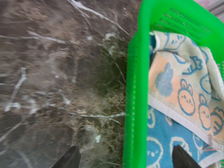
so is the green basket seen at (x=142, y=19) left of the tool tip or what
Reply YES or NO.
NO
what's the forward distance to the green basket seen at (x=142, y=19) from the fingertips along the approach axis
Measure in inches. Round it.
4 in
